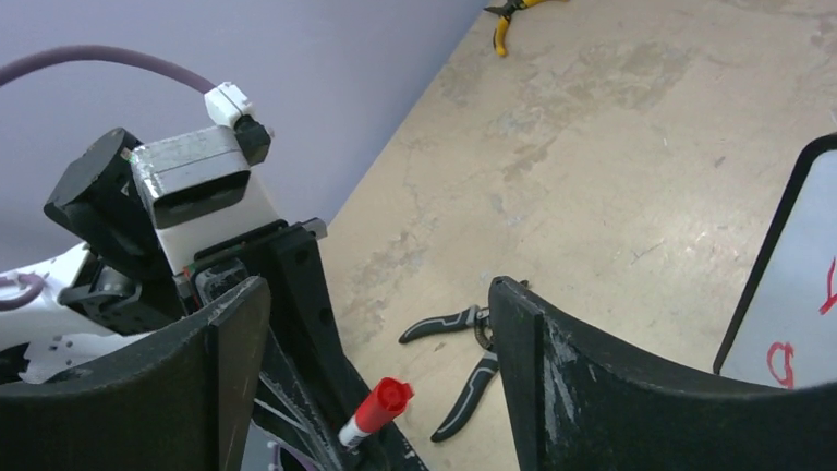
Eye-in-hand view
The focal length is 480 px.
Q1. Are my finger tips less than 20 millimetres off from the red cap at (384,403)? Format: JSON
A1. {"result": false}

Q2. Is the target, the whiteboard at (778,351), left or right of where the fingers are? Format: JSON
A2. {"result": "right"}

Q3. After a 80 millimetres push forward along its pointing axis, is the end effector still shy of the whiteboard at (778,351)? Format: JSON
A3. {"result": false}

